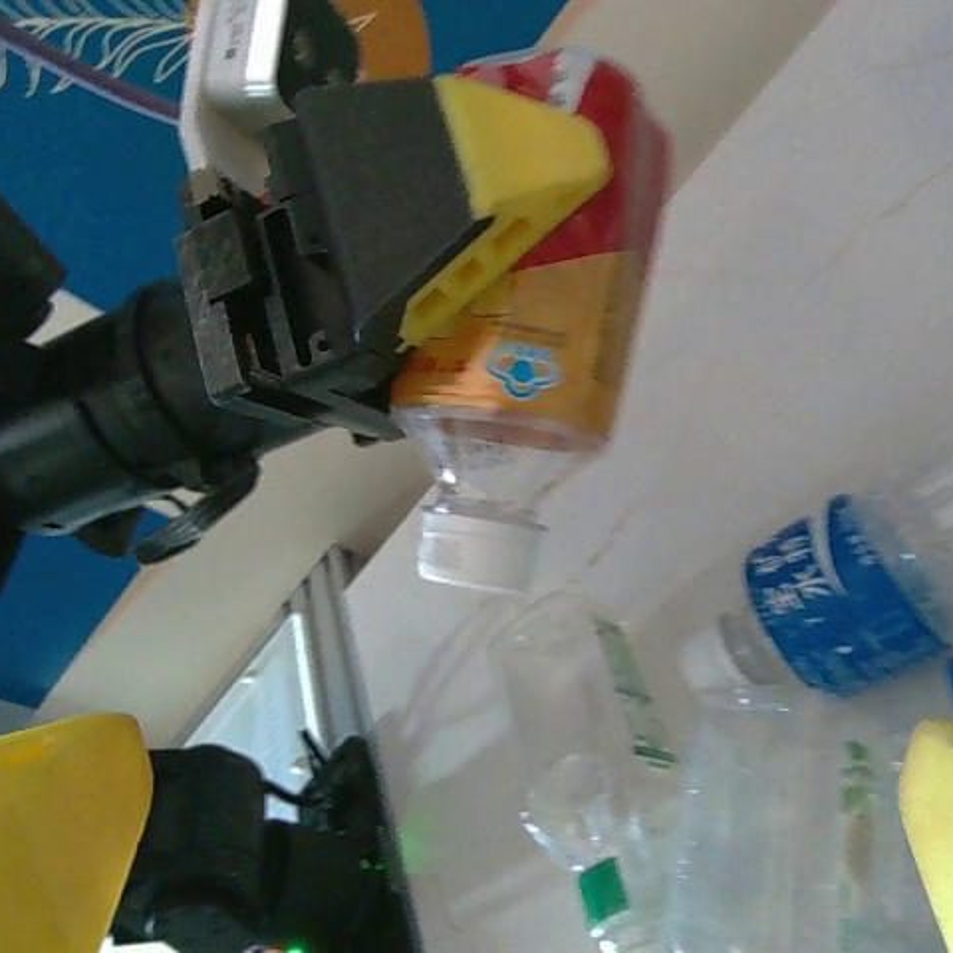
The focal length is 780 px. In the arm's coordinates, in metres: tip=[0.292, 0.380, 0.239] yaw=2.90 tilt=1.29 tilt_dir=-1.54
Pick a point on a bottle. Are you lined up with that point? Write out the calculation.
Bottle: at (594, 755)
Spot straight below the gripper: right of the picture
Gap right in the picture ≈ -0.131 m
Gap up in the picture ≈ 0.088 m
Picture right, in the arm's axes = (cos(yaw), sin(yaw)) = (cos(2.90), sin(2.90)) = (-0.971, 0.239)
Picture up, in the arm's axes = (-sin(yaw), cos(yaw)) = (-0.239, -0.971)
Move = gap right × picture right + gap up × picture up = -0.131 × (-0.971, 0.239) + 0.088 × (-0.239, -0.971) = (0.106, -0.117) m
Target = tip + move = (0.292, 0.380) + (0.106, -0.117) = (0.398, 0.263) m
Length of the move = √(0.106² + (-0.117)²) = 0.158 m
Lined up (within 0.02 m)? 0.158 ≥ 0.02, so no
